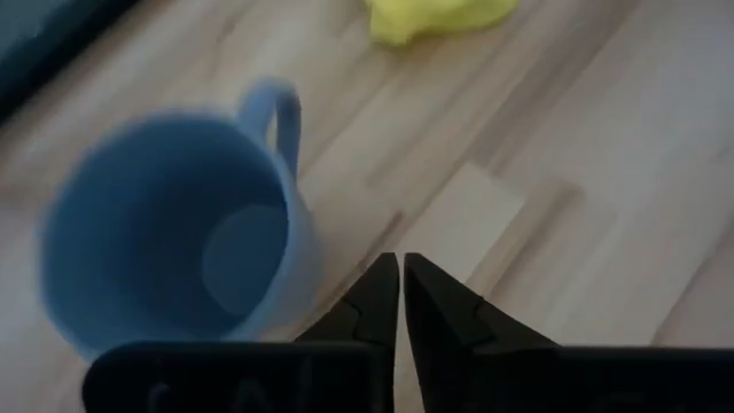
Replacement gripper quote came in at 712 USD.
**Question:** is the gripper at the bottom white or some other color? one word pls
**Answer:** Black

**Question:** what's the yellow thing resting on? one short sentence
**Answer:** It's resting on the wooden surface.

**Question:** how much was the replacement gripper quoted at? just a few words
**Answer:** 712 USD

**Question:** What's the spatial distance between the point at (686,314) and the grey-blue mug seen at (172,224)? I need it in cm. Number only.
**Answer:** 26.5

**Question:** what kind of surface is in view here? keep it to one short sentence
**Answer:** It's a light wood surface with a plank-like grain.

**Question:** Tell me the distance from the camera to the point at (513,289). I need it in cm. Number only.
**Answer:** 20.0

